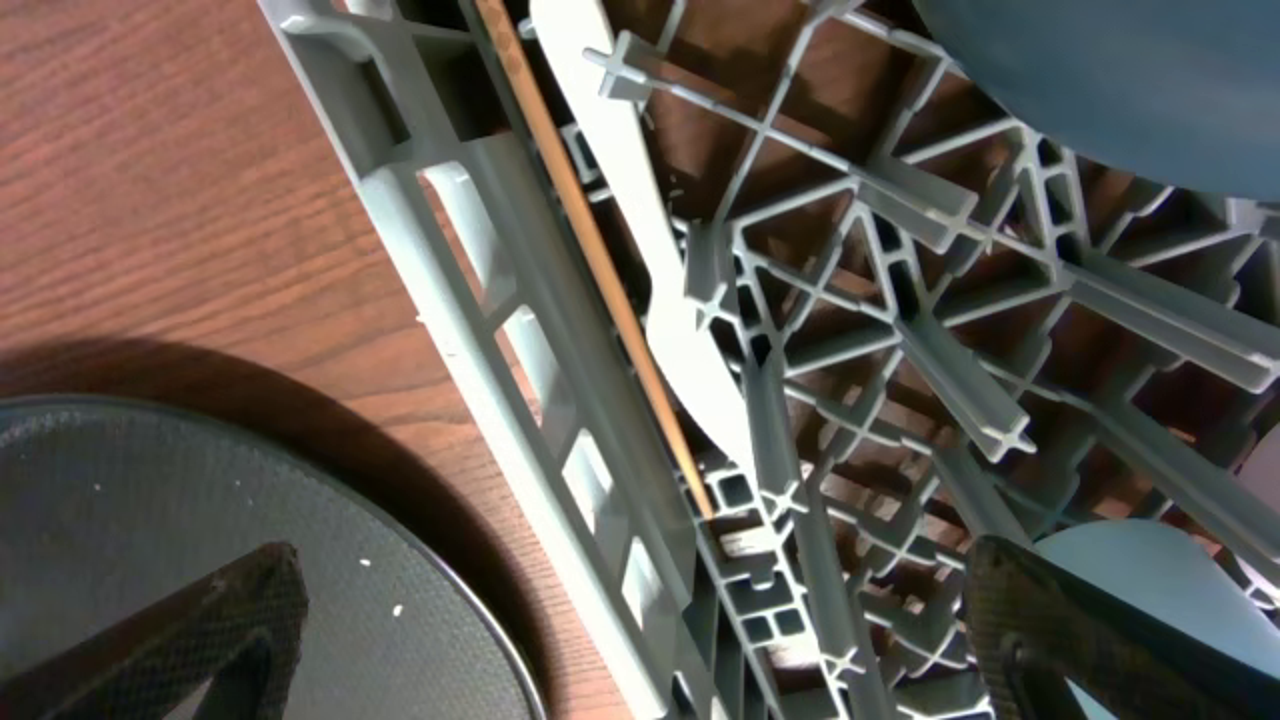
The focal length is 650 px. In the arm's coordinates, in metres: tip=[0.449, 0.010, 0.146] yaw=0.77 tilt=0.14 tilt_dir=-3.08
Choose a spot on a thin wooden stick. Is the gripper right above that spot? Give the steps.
Thin wooden stick: pixel (593, 247)
Going straight down, the gripper lands at: (675, 337)
Error right in the image ~ -0.028 m
Error up in the image ~ 0.027 m
Image right, in the arm's axes = (cos(yaw), sin(yaw)) = (cos(0.77), sin(0.77)) = (0.718, 0.696)
Image up, in the arm's axes = (-sin(yaw), cos(yaw)) = (-0.696, 0.718)
Move = error right * image right + error up * image up = -0.028 * (0.718, 0.696) + 0.027 * (-0.696, 0.718) = (-0.039, 0.000) m
Target = tip + move = (0.449, 0.010) + (-0.039, 0.000) = (0.410, 0.010) m
Distance to move = sqrt((-0.039)**2 + 0.000**2) = 0.039 m
Lined up (within 0.02 m)? 0.039 >= 0.02, so no
